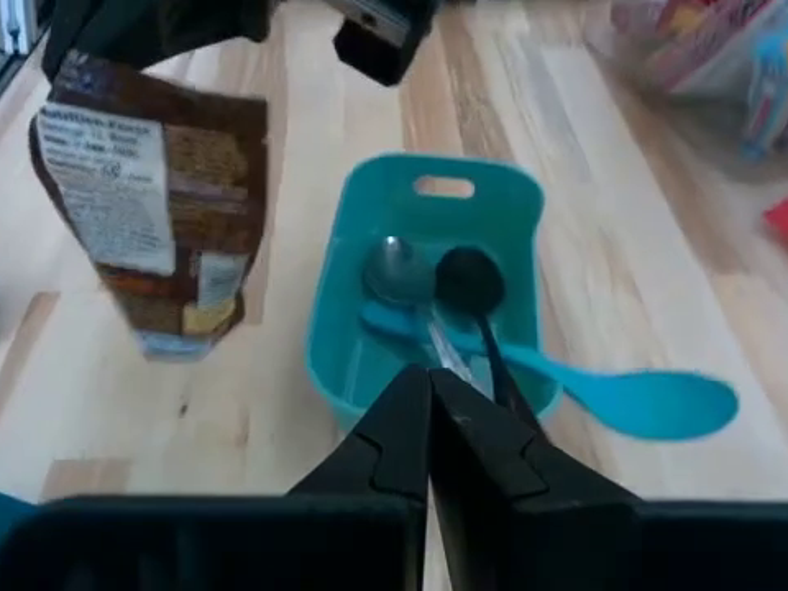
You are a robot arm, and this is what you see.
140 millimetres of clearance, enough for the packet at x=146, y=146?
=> Yes.
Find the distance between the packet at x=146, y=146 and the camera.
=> 163 millimetres.
